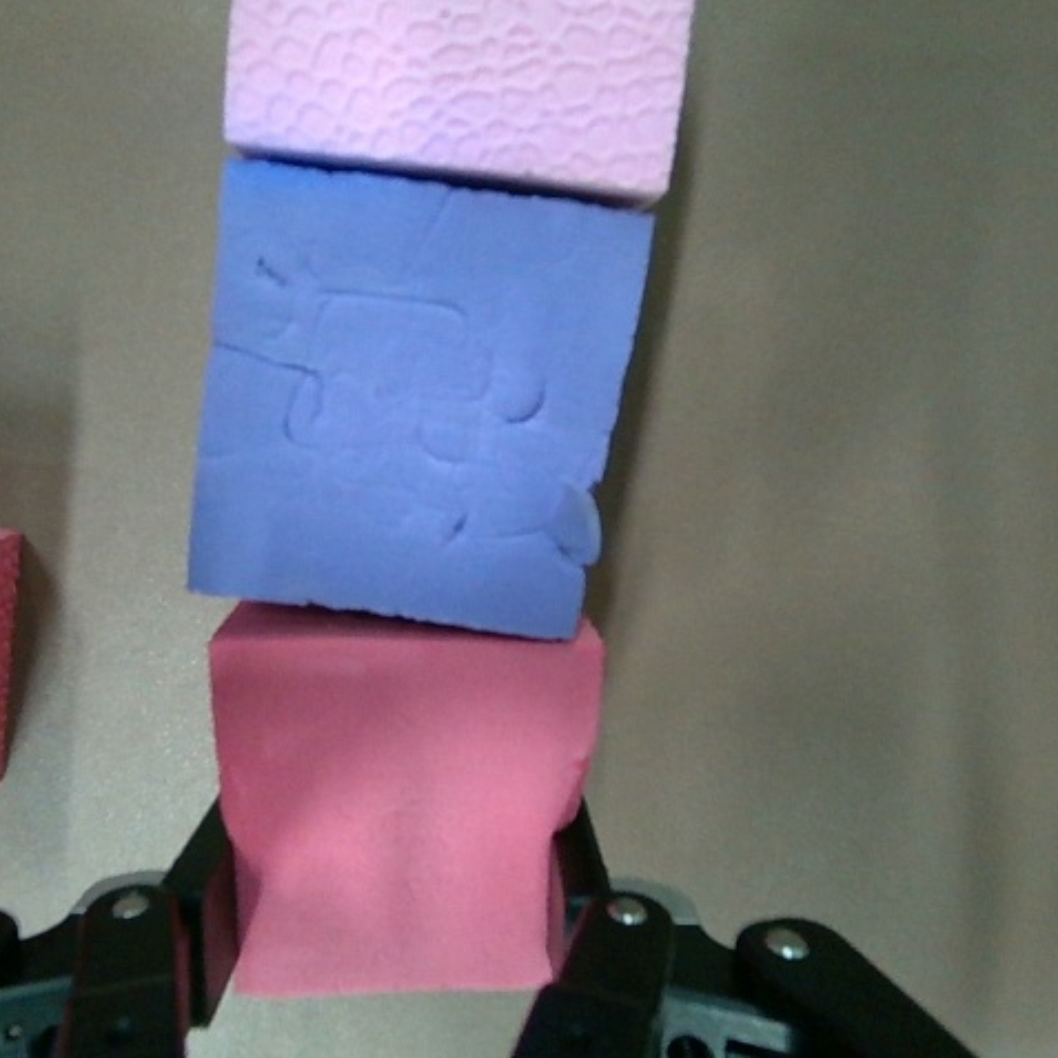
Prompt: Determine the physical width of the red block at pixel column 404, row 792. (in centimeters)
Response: That'd be about 5.3 centimeters.

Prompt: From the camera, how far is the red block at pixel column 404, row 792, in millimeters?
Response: 128 millimeters from the camera.

